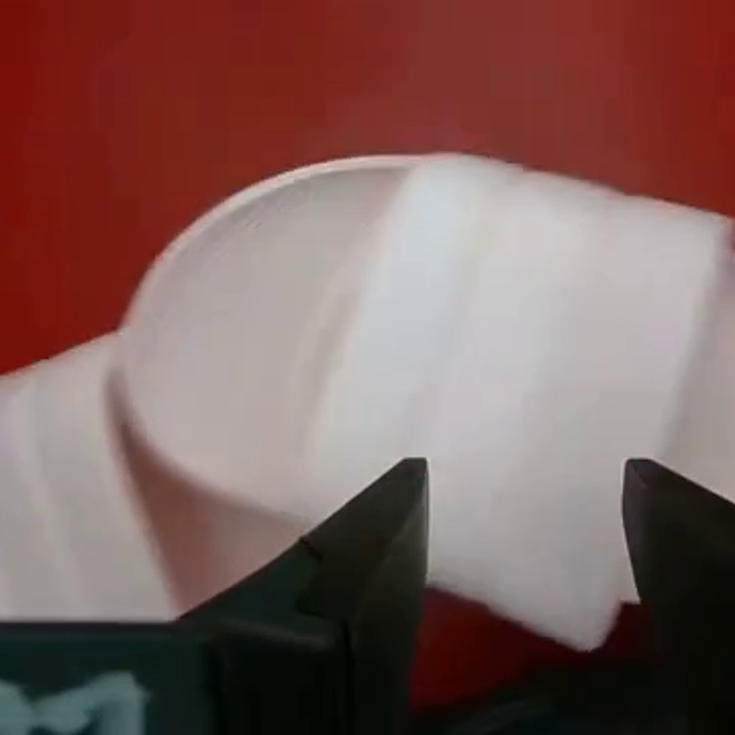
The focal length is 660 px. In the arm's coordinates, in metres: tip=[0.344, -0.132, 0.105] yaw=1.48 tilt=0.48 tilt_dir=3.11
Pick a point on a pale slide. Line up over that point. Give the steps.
Pale slide: at (478, 411)
Spot straight below the gripper: (516, 477)
Gap right in the picture ~ -0.007 m
Gap up in the picture ~ 0.013 m
Picture right, in the arm's axes = (cos(yaw), sin(yaw)) = (cos(1.48), sin(1.48)) = (0.091, 0.996)
Picture up, in the arm's axes = (-sin(yaw), cos(yaw)) = (-0.996, 0.091)
Move = gap right * picture right + gap up * picture up = -0.007 * (0.091, 0.996) + 0.013 * (-0.996, 0.091) = (-0.014, -0.006) m
Goal = tip + move = (0.344, -0.132) + (-0.014, -0.006) = (0.330, -0.138) m
Length of the move = sqrt((-0.014)**2 + (-0.006)**2) = 0.015 m
Lined up to begin with (within 0.02 m)? 0.015 < 0.02, so yes
